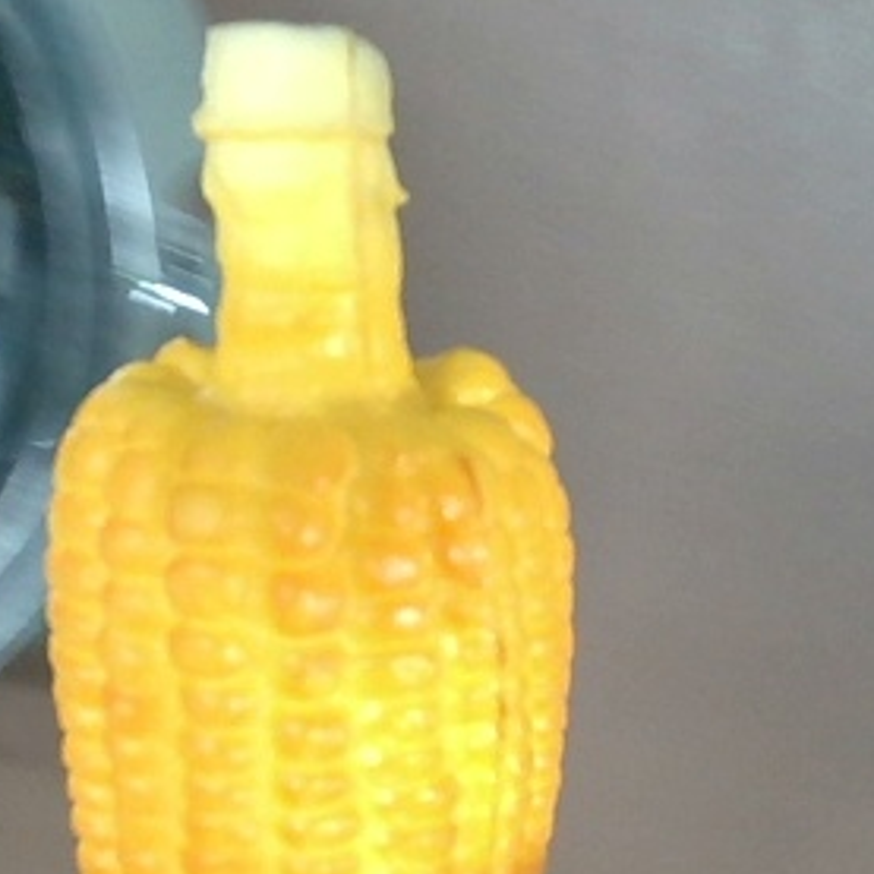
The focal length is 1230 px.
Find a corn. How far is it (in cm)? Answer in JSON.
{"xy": [310, 761], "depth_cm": 10.8}
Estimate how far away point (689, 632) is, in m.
0.404
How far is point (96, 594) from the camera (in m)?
0.110
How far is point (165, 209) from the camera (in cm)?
24.2
